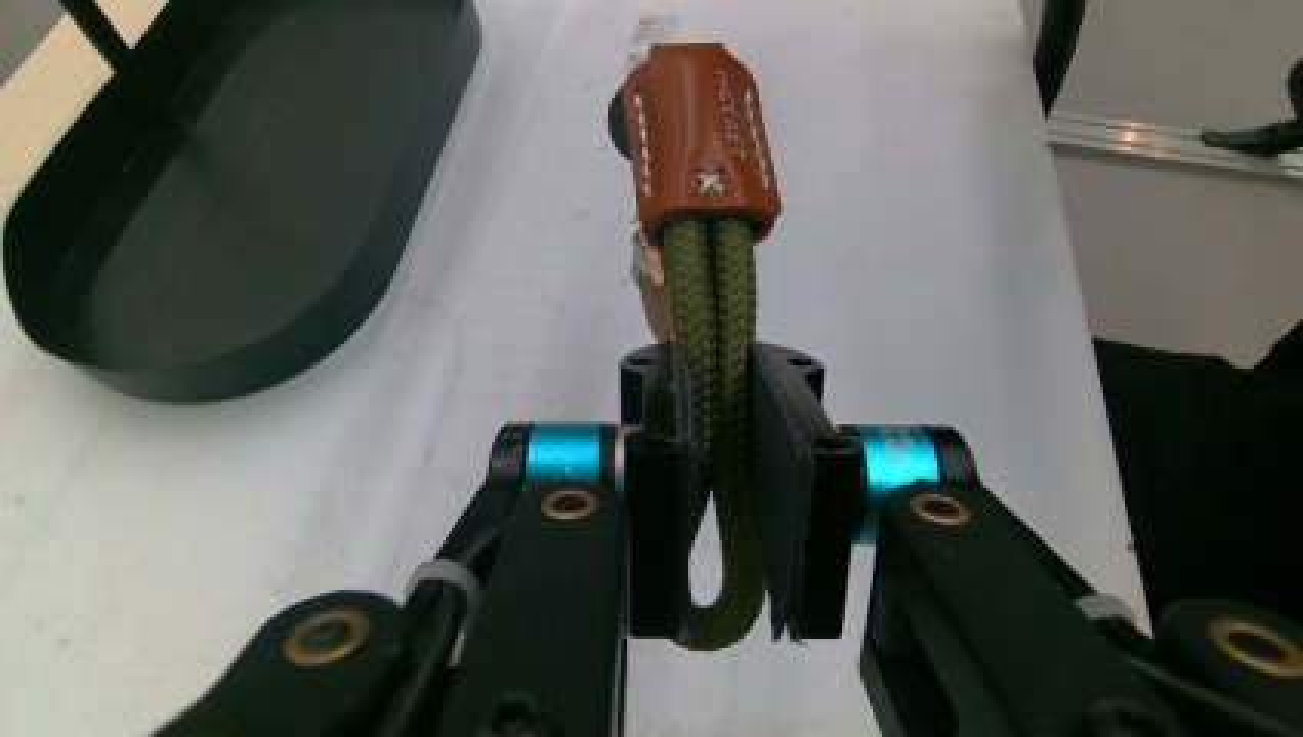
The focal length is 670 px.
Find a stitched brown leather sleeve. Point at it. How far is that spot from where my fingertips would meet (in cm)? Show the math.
Where the fingertips would meet: pixel (708, 412), depth ≈ 11.4 cm
Stitched brown leather sleeve: pixel (699, 145), depth ≈ 9.3 cm
Forward = object depth - fingertip depth = 9.3 - 11.4 = -2.1 cm
Right of the fingertips ≈ -0.3 cm
Down from the fingertips ≈ -3.9 cm
Distance = √(forward² + right² + down²) = √((-2.1)² + (-0.3)² + (-3.9)²) = 4.4 cm
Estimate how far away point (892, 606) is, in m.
0.070
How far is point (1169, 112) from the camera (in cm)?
115.6
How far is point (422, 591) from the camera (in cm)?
6.0
